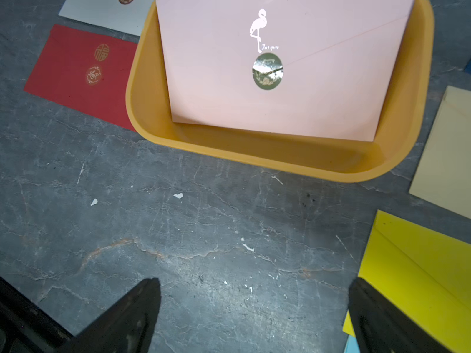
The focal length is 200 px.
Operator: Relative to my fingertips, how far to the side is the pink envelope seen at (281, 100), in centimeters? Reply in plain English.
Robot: Centering the tool tip on the pink envelope seen at (281, 100) calls for a sideways translation of 2.6 cm to the right.
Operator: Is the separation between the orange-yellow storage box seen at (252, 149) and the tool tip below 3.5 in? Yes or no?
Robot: no
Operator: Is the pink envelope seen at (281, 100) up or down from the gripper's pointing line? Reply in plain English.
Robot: In the end effector's frame, pointing straight at the pink envelope seen at (281, 100) requires the gripper to move up.
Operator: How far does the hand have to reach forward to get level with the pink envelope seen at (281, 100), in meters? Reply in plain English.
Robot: Depth-wise, along the approach, the pink envelope seen at (281, 100) lies in front of the fingers by 0.144 m.
